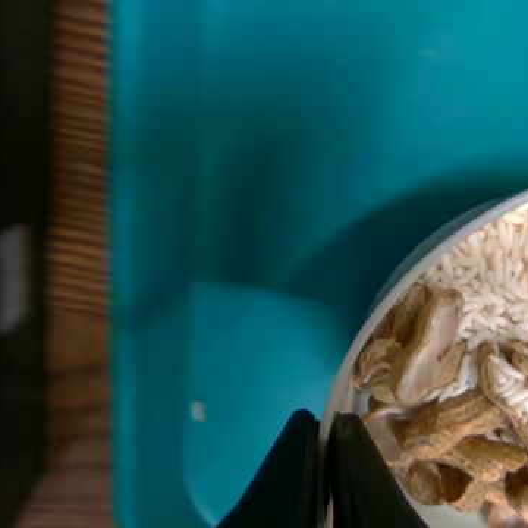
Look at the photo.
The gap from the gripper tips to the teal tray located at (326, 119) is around 7.0 centimetres.
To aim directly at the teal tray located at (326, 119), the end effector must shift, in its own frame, up.
